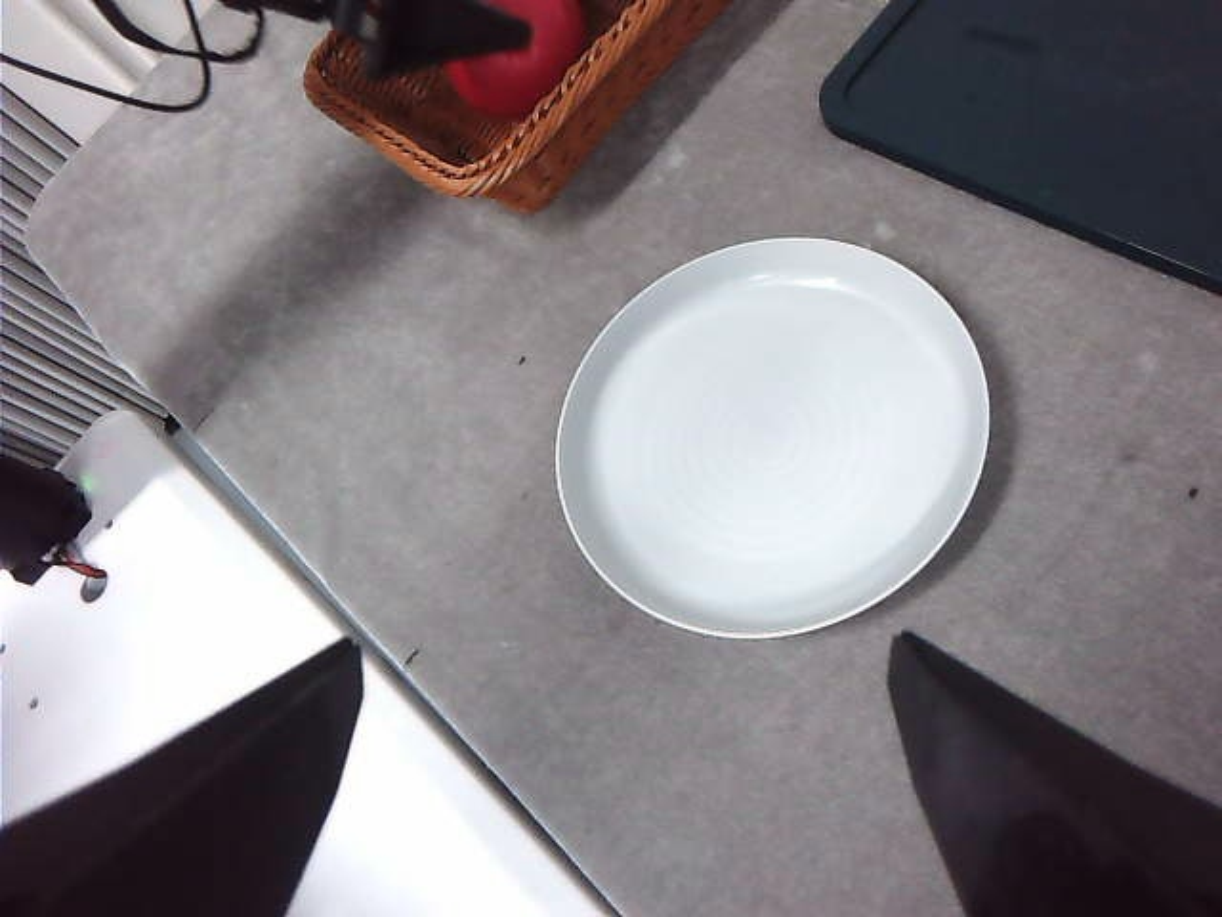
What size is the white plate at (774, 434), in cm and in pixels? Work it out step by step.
True size ≈ 18.6 cm
Opposite edges: (618, 592), (927, 282)
Apparent size = √((927 - 618)² + (592 - 282)²) = 438 px
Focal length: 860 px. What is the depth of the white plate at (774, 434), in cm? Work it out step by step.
Depth = focal length × true size / apparent size = 860 × 18.6 / 438 = 36.5 cm
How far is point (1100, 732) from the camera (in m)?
0.297
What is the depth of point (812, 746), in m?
0.329
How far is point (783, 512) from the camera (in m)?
0.364
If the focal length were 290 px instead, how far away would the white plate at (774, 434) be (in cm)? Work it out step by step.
Depth = focal length × true size / apparent size = 290 × 18.6 / 438 = 12.3 cm
